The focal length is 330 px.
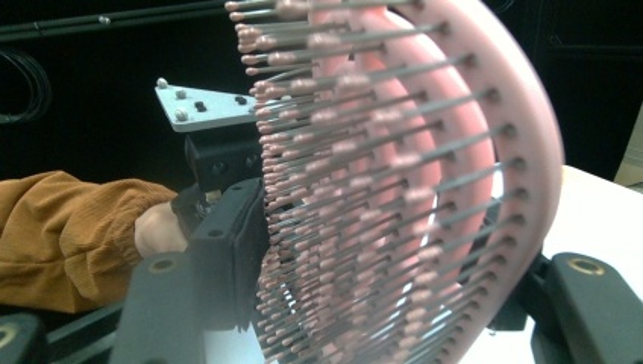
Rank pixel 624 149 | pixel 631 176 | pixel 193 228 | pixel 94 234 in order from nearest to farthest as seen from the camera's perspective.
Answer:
pixel 193 228, pixel 94 234, pixel 624 149, pixel 631 176

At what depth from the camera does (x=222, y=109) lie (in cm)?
17.2

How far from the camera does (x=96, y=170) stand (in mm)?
1031

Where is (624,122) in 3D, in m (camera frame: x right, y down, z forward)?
(0.944, -0.183, 1.019)

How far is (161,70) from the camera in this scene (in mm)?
1008

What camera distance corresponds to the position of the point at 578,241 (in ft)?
1.125

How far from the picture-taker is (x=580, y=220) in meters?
0.377

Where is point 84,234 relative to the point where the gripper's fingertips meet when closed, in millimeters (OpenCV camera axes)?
(-204, 37, 157)

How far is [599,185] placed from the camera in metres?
0.467

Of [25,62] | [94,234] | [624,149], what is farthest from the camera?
[624,149]

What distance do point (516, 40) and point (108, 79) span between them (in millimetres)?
1451

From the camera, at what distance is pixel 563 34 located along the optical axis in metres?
1.131

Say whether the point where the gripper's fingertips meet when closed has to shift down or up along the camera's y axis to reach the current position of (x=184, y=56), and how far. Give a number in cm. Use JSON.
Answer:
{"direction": "up", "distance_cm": 39.2}

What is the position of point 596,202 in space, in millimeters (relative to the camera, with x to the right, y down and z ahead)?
(351, 27, 416)

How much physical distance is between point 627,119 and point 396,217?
4.386 ft

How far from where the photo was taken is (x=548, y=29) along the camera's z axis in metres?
1.168

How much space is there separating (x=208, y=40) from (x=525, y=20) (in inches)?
45.35

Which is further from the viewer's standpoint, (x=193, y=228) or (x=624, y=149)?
(x=624, y=149)

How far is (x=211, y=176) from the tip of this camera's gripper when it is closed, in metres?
0.096

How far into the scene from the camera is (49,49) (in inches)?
35.27

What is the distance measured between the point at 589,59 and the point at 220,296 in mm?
1403

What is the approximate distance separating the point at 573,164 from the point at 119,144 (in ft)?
5.121

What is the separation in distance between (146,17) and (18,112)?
442 mm

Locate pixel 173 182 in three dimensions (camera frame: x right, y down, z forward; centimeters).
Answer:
(-51.6, 0.6, 115.1)

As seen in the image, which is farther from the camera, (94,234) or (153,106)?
(153,106)

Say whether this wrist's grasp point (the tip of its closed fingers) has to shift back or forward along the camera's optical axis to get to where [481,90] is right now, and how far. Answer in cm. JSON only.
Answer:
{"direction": "back", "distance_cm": 5.4}

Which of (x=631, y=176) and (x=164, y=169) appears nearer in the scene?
(x=164, y=169)
